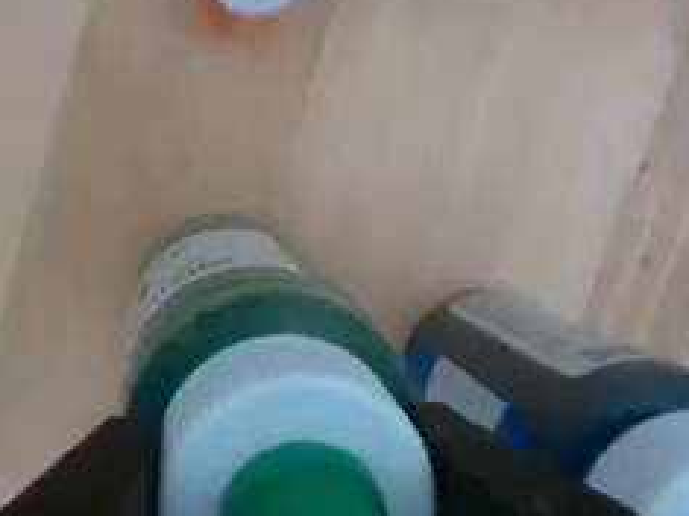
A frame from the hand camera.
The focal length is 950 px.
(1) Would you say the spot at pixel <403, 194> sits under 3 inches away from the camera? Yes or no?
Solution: no
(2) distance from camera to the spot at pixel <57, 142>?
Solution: roughly 7.3 inches
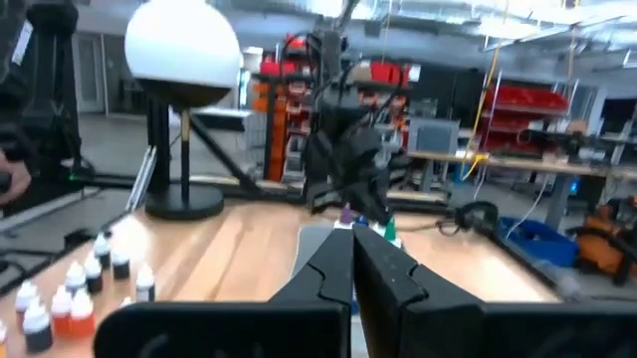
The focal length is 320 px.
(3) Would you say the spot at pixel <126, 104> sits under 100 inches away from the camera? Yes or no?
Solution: no
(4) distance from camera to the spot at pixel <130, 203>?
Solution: roughly 25.3 inches
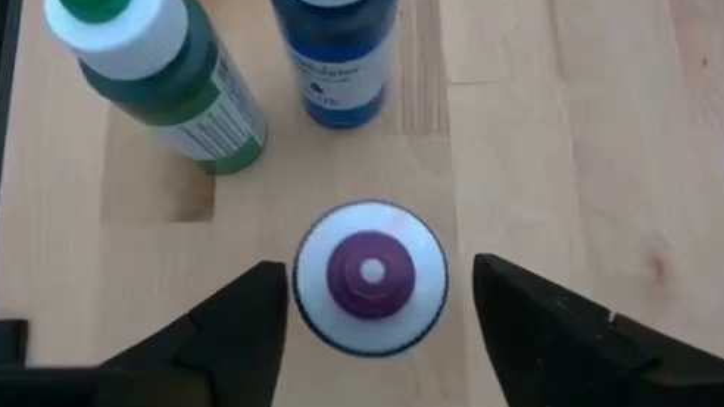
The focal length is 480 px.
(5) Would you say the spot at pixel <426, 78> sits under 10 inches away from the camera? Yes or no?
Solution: yes
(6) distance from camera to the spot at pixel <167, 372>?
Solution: roughly 2.1 inches
